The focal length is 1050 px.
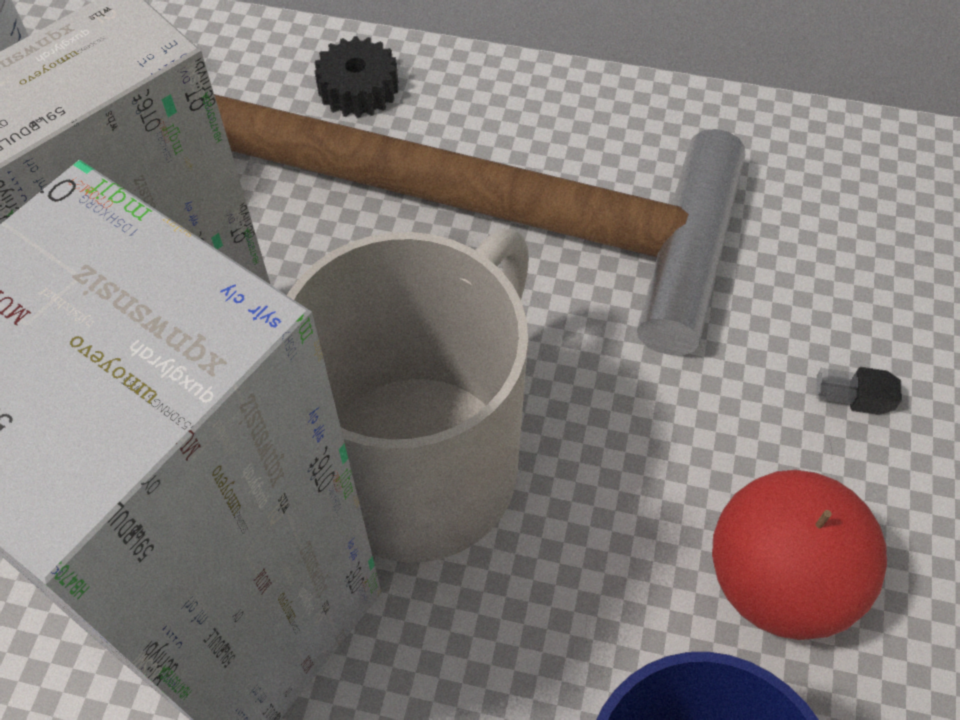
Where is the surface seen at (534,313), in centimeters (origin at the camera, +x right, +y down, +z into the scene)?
(2.4, -2.1, 46.6)

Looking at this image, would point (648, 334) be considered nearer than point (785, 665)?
No

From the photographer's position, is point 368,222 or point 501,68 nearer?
point 368,222

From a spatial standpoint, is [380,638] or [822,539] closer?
[822,539]

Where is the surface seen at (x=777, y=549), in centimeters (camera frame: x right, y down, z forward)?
(10.1, 6.4, 35.6)

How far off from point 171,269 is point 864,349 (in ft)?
1.065

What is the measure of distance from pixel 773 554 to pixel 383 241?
0.170 m

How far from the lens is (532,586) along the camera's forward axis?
40.3 centimetres

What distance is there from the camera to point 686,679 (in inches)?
12.53

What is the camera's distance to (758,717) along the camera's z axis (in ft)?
1.054

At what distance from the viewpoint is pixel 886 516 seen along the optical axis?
0.418 meters

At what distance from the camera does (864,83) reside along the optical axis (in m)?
0.811

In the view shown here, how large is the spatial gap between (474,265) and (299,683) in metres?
0.161

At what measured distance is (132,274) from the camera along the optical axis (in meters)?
0.236

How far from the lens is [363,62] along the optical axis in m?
0.526

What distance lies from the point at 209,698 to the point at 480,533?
0.132 m

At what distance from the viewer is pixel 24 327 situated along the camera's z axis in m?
0.228
